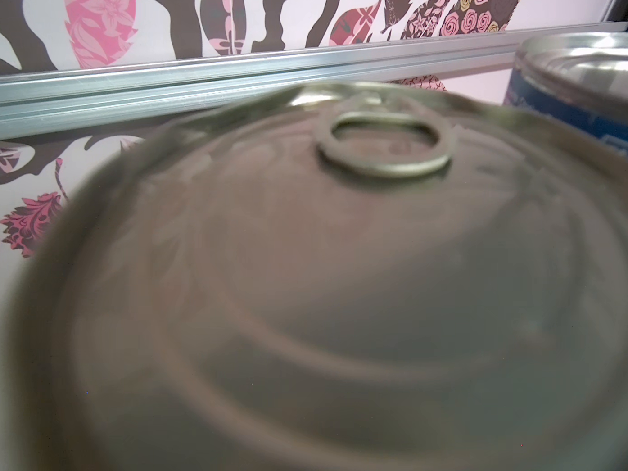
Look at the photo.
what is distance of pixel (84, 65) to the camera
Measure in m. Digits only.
0.236
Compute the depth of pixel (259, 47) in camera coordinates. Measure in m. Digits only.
0.264
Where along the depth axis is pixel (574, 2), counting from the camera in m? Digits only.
0.348
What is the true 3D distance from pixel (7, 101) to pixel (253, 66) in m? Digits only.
0.155
